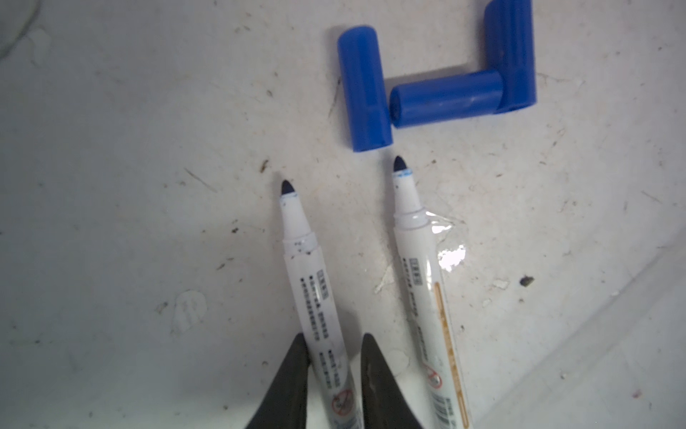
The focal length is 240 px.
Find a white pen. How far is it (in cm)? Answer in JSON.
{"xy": [415, 238], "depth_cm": 8.3}
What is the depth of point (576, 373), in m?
0.11
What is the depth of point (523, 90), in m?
0.08
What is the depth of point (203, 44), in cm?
8.0
